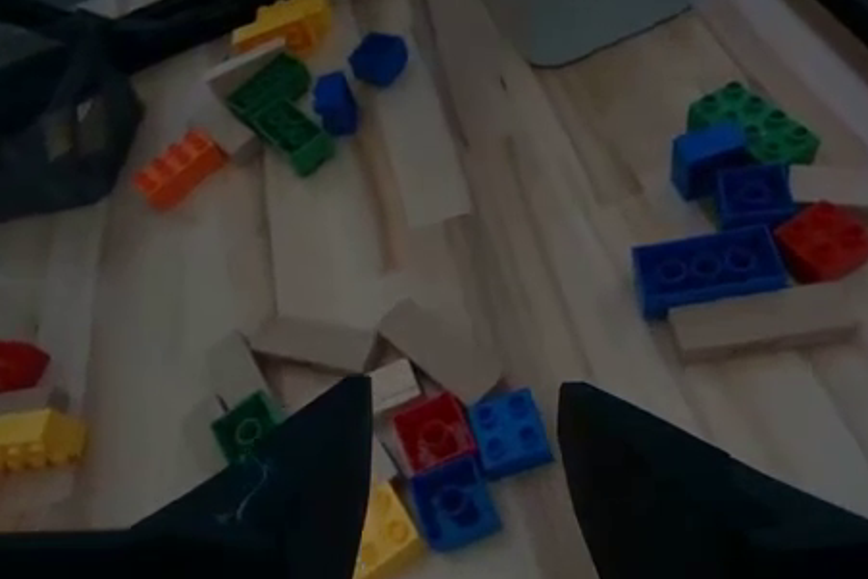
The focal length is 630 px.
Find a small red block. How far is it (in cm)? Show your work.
Pixel: (824, 241)
Endpoints: (790, 266), (857, 221)
Size in pixels = √((857 − 790)² + (266 − 221)²) = 81 px
Real size ≈ 3.6 cm
Depth = focal length × real size / size in pixels = 630 × 3.6 / 81 = 28.0 cm
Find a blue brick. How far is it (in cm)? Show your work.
Pixel: (509, 427)
Endpoints: (497, 396), (520, 470)
Size in pixels = √((520 − 497)² + (470 − 396)²) = 77 px
Real size ≈ 3.5 cm
Depth = focal length × real size / size in pixels = 630 × 3.5 / 77 = 28.6 cm
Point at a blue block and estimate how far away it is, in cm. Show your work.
Pixel: (709, 266)
Endpoints: (638, 284), (780, 258)
Size in pixels = √((780 − 638)² + (284 − 258)²) = 144 px
Real size ≈ 6.5 cm
Depth = focal length × real size / size in pixels = 630 × 6.5 / 144 = 28.4 cm
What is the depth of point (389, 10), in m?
0.530
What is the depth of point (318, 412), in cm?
8.9
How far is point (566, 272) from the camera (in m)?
0.347
